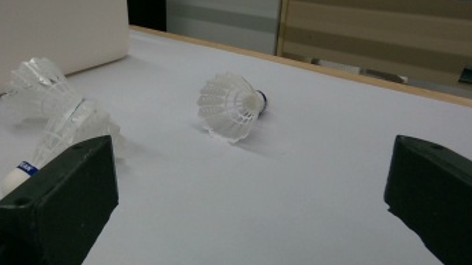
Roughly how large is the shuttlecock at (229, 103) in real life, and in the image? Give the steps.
True span ≈ 5.9 cm
Edges: (210, 131), (246, 81)
Span in pixels = √((246 − 210)² + (131 − 81)²) = 62 px
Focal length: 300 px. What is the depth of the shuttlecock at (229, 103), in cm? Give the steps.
Distance = focal length × true span / span in pixels = 300 × 5.9 / 62 = 28.5 cm
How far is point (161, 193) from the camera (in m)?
0.21
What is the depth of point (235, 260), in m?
0.17
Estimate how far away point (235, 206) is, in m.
0.20
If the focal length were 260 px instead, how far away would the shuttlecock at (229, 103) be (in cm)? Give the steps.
Distance = focal length × true span / span in pixels = 260 × 5.9 / 62 = 24.7 cm
